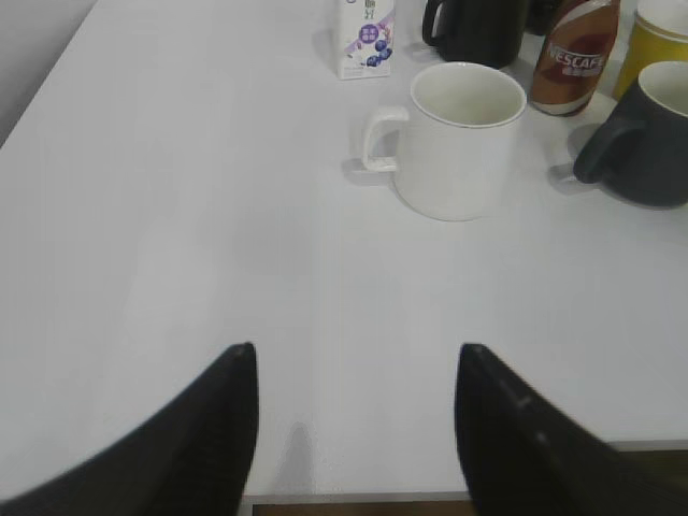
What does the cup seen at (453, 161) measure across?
4.1 inches
